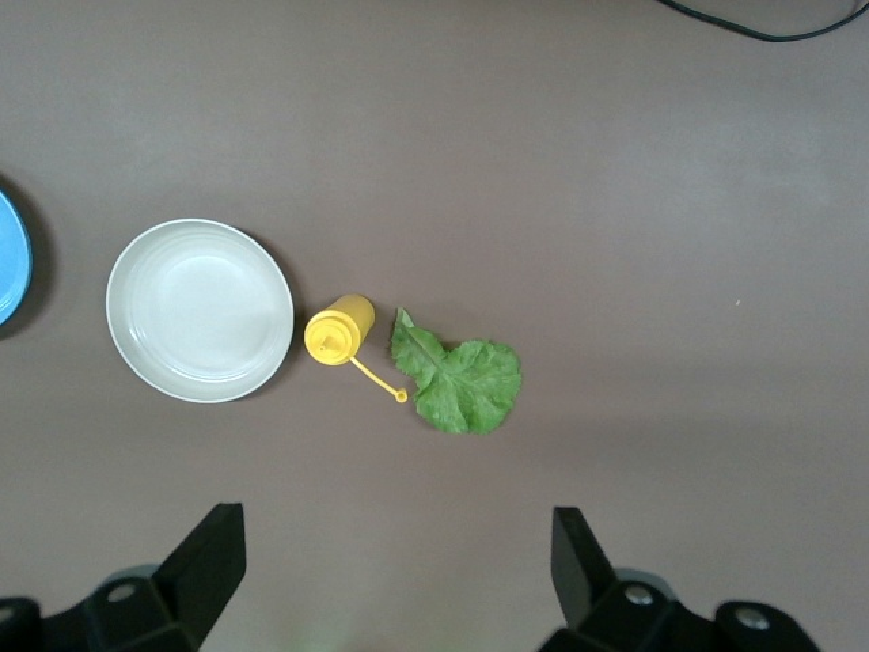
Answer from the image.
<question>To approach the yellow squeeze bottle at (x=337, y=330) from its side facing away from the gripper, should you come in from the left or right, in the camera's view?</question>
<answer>left</answer>
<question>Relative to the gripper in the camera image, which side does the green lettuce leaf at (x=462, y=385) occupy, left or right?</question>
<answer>right</answer>
